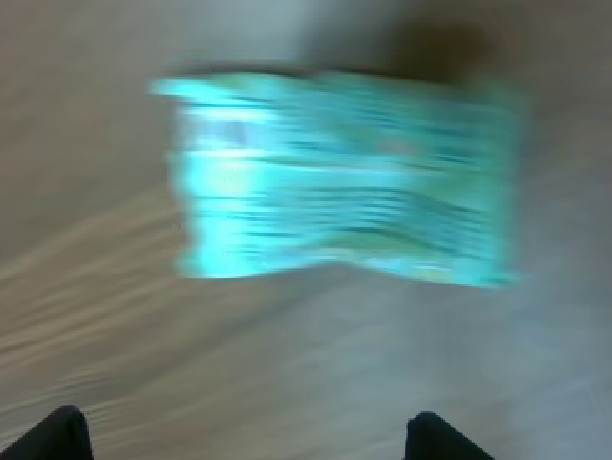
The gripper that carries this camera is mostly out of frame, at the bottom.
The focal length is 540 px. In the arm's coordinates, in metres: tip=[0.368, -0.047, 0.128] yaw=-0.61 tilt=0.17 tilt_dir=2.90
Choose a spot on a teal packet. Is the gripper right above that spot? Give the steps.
Teal packet: at (338, 166)
Where the gripper would land: (312, 193)
Error right in the image ≈ 0.009 m
Error up in the image ≈ 0.010 m
Image right, in the arm's axes = (cos(yaw), sin(yaw)) = (cos(-0.61), sin(-0.61)) = (0.820, -0.573)
Image up, in the arm's axes = (-sin(yaw), cos(yaw)) = (0.573, 0.820)
Move = error right × image right + error up × image up = 0.009 × (0.820, -0.573) + 0.010 × (0.573, 0.820) = (0.013, 0.003) m
Goal = tip + move = (0.368, -0.047) + (0.013, 0.003) = (0.381, -0.044) m
Length of the move = √(0.013² + 0.003²) = 0.013 m
Lined up (within 0.02 m)? 0.013 < 0.02, so yes
